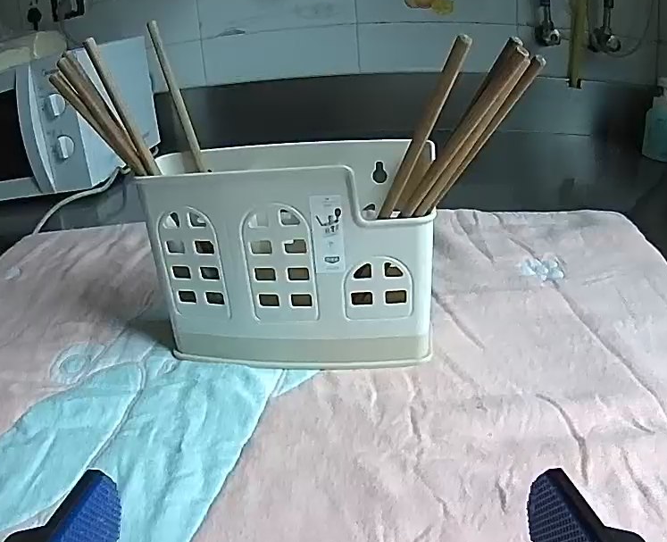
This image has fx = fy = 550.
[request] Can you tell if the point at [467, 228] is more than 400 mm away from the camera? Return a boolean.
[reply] true
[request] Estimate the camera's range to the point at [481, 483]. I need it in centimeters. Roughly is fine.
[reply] About 28 cm from the camera.
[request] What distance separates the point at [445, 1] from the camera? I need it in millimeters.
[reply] The depth is 1019 mm.
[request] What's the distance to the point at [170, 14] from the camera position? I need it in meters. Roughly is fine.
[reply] Maybe 1.07 m.
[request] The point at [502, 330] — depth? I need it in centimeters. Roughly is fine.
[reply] I'd estimate 41 cm.
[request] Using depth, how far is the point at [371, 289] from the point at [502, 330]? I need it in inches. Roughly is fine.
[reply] Straight line: 5 in.
